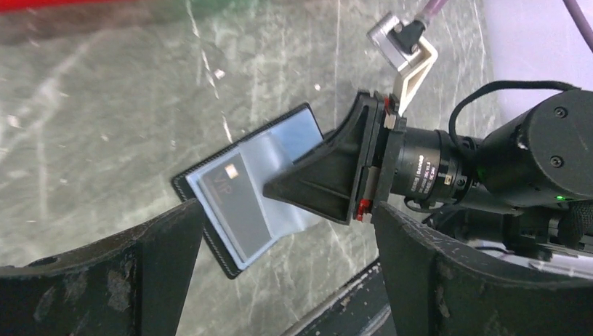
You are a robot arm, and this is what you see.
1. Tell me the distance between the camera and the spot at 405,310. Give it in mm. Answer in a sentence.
Seen from the camera, the spot at 405,310 lies at a depth of 103mm.
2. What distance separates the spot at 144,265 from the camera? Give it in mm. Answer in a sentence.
By my estimate, the spot at 144,265 is 93mm from the camera.
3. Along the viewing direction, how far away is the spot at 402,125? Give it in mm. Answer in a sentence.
Seen from the camera, the spot at 402,125 lies at a depth of 213mm.
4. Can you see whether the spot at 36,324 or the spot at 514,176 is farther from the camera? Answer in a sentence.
Of the spot at 36,324 and the spot at 514,176, the one with the larger depth is the spot at 514,176.
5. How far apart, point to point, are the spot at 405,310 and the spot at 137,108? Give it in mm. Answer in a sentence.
The vector from the spot at 405,310 to the spot at 137,108 has a length of 225mm.
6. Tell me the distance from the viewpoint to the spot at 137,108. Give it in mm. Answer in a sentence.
The range from the camera to the spot at 137,108 is 236mm.
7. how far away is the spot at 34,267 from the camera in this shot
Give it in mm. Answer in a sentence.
By my estimate, the spot at 34,267 is 71mm from the camera.
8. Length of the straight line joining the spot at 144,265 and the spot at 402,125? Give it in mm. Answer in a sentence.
The distance of the spot at 144,265 from the spot at 402,125 is about 178mm.
